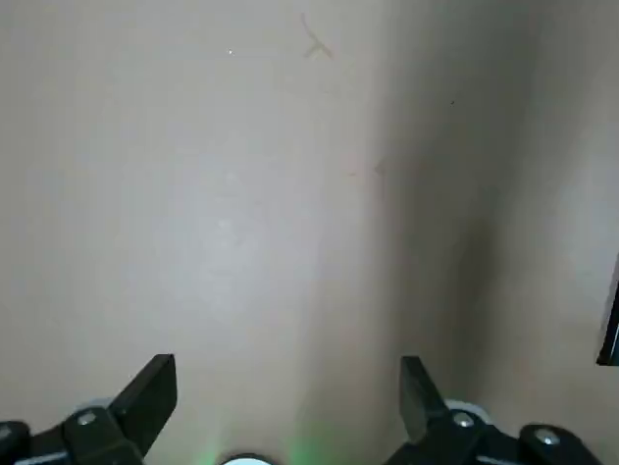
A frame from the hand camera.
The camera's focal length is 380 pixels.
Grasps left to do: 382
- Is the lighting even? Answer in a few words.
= No, there's a dark shadow on the right.
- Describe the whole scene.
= Two black gripper fingers reach in from the bottom corners over a mostly bare, pale surface with a few faint marks. A soft dark shadow runs down the right half, and a faint green glow shows near the bottom around a bright, round, white object. Part of a black object is visible at the right edge.
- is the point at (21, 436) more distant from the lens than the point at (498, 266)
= no
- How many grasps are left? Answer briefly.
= 382 grasps
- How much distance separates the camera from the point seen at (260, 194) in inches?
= 23.3
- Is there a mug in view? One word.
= No
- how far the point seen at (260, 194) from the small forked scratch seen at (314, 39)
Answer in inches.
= 9.4
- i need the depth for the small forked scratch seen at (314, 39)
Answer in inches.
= 21.5
